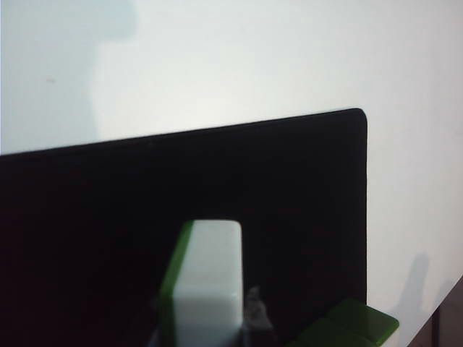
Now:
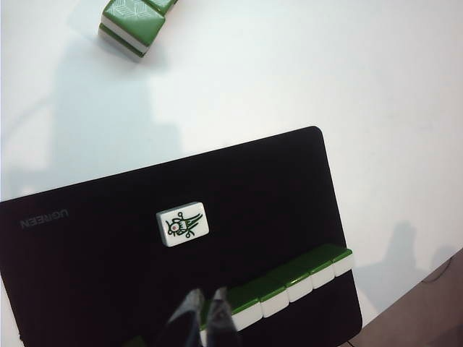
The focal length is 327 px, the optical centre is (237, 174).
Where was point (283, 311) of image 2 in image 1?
out of view
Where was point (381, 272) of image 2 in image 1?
hidden
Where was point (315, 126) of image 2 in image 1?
[360, 110]
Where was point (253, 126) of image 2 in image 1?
[279, 94]
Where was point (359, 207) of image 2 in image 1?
[387, 236]
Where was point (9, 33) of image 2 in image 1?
out of view
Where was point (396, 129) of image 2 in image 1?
[434, 130]
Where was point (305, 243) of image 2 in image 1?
[324, 299]
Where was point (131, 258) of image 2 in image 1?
out of view
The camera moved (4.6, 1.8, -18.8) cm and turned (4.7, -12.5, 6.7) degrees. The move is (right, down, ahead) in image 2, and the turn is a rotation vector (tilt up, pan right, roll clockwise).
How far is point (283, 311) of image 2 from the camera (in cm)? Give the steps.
Match in image 1: out of view, so can't triangulate
Depth by eye ≈ 39.5 cm
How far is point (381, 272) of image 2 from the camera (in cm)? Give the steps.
Match in image 1: hidden, so can't triangulate
Depth by eye ≈ 48.1 cm
